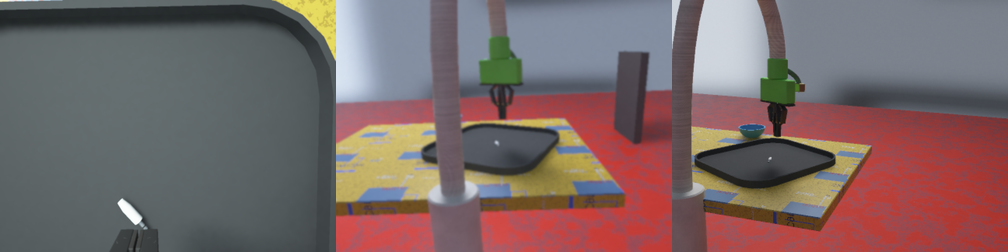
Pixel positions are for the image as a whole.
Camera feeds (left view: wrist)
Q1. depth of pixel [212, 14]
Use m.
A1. approx. 0.183 metres

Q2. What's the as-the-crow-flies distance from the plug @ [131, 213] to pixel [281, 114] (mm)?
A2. approx. 135 millimetres

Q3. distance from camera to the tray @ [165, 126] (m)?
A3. approx. 0.190 metres

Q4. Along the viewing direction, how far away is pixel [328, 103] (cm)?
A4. approx. 17.9 centimetres

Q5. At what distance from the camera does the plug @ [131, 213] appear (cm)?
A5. approx. 18.7 centimetres

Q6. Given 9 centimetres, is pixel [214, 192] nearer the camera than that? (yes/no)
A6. no

